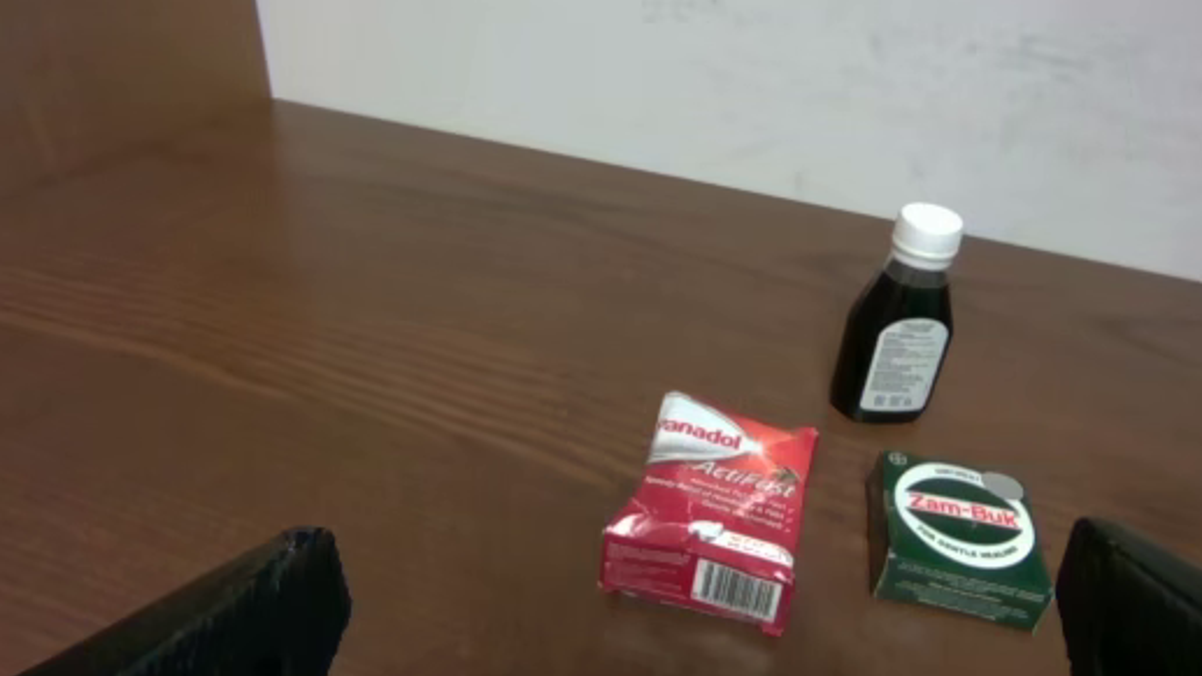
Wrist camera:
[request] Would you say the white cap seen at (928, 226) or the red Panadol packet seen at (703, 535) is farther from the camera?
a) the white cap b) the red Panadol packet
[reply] a)
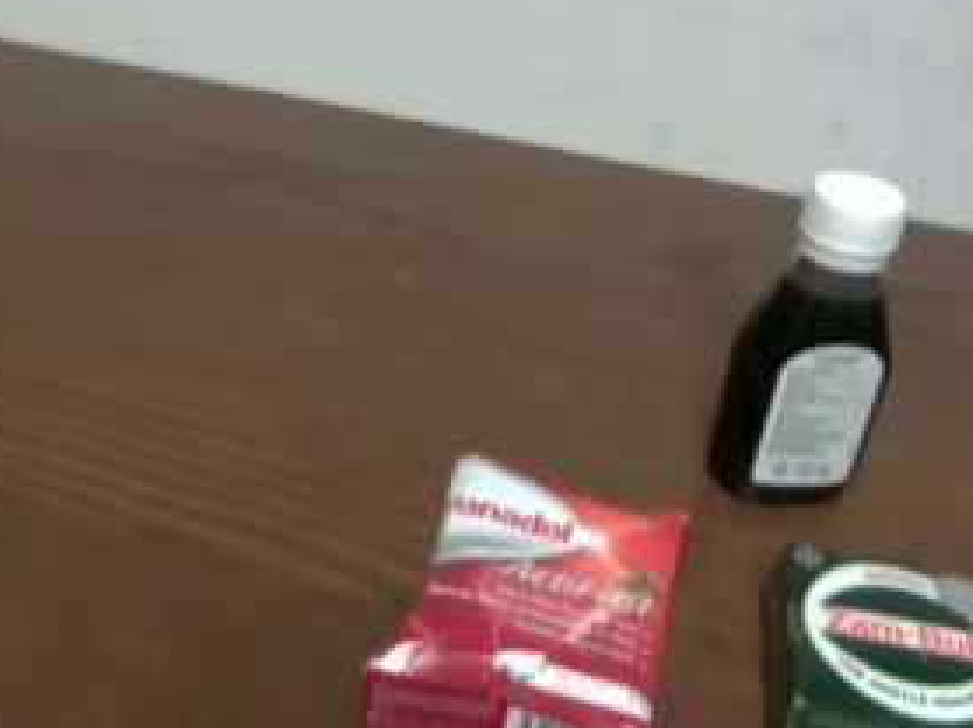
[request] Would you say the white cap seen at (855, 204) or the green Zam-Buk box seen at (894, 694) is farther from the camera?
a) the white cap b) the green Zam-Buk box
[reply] a)
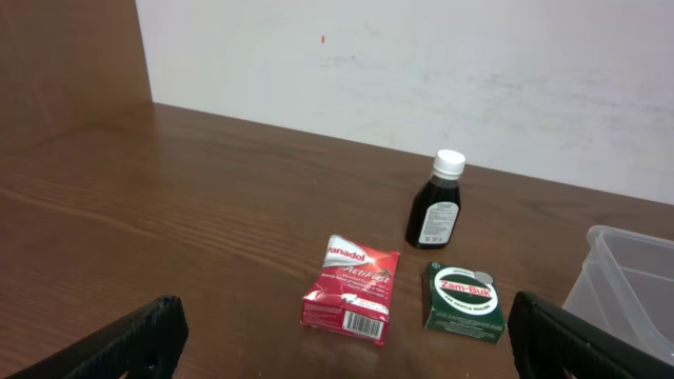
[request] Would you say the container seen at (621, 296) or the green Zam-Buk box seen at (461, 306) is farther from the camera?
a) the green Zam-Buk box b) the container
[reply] a)
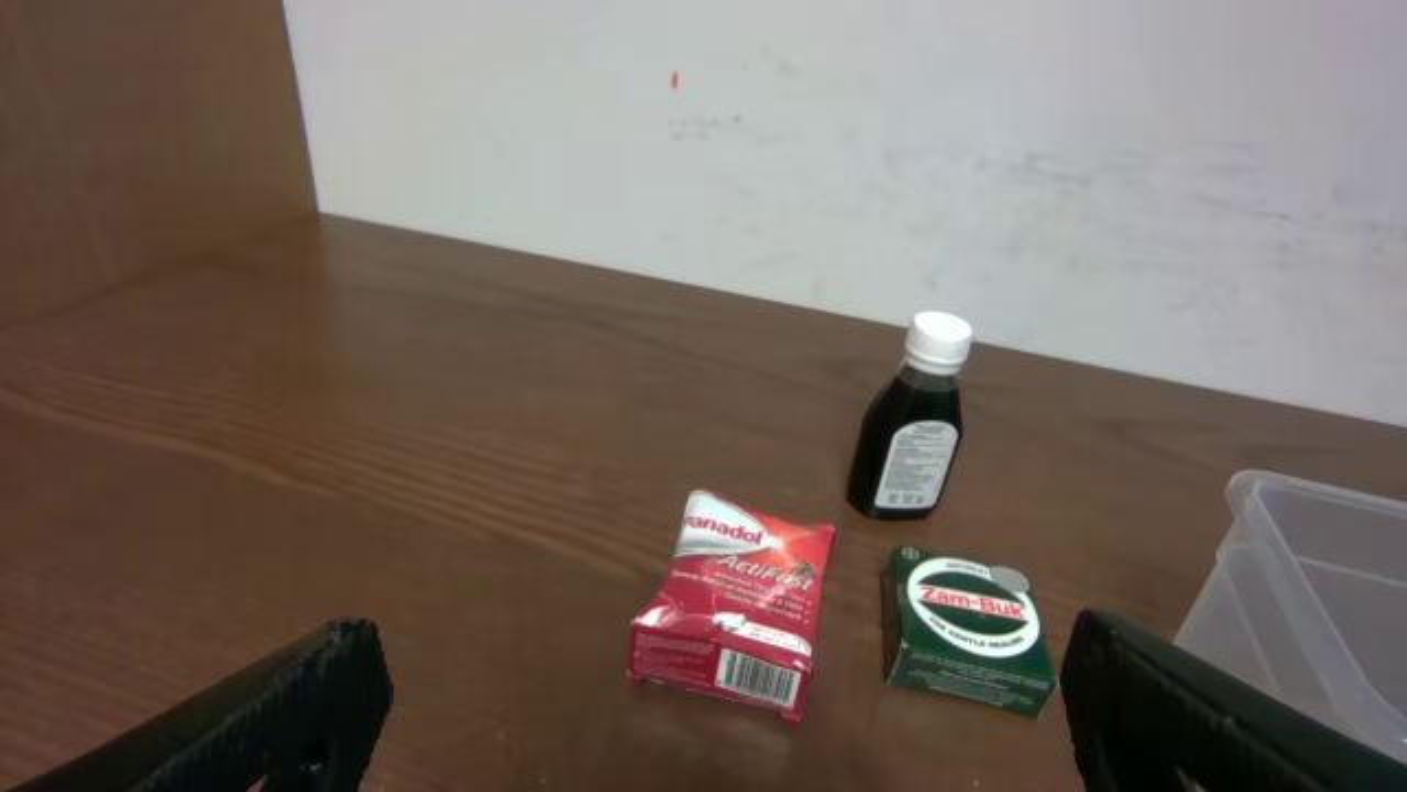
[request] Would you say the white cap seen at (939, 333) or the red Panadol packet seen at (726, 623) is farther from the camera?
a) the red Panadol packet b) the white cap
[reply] b)
